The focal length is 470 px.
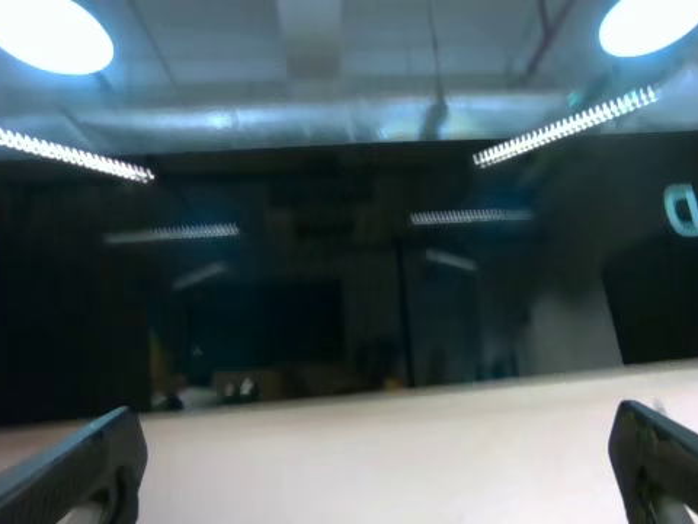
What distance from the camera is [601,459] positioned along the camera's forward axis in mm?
643

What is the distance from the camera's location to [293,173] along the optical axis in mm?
747

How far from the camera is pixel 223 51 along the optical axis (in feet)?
2.28

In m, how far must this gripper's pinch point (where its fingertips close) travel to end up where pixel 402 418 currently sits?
0.60

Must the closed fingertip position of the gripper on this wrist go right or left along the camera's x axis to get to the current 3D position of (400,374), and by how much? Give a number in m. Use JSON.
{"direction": "right", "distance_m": 0.070}

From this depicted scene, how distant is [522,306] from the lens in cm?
70.5

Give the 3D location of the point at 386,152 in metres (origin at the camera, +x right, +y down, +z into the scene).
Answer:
(0.061, -0.176, 0.755)

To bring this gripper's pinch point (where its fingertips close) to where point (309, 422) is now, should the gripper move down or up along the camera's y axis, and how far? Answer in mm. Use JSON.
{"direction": "down", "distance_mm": 191}

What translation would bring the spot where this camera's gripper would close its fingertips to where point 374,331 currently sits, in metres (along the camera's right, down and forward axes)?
(0.033, 0.068, 0.603)

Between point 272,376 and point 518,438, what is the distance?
361mm

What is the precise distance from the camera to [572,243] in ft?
2.38

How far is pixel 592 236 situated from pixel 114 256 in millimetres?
739

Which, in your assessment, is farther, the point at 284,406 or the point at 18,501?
the point at 284,406

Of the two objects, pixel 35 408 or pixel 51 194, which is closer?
pixel 35 408

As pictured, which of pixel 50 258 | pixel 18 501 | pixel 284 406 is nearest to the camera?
pixel 18 501

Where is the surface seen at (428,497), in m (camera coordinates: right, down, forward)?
(0.108, 0.319, 0.632)

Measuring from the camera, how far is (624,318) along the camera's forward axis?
27.48 inches

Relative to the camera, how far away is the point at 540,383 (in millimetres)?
675

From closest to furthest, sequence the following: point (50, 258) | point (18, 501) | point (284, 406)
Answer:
point (18, 501) < point (284, 406) < point (50, 258)

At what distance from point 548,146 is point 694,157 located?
252mm

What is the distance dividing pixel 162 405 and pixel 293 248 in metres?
0.29

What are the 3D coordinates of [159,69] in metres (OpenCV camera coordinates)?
(-0.274, -0.280, 0.703)

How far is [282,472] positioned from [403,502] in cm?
16.9

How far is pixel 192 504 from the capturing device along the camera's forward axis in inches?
25.07

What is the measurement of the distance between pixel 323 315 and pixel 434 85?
393 mm

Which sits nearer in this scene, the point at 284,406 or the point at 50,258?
the point at 284,406

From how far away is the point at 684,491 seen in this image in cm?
6.8
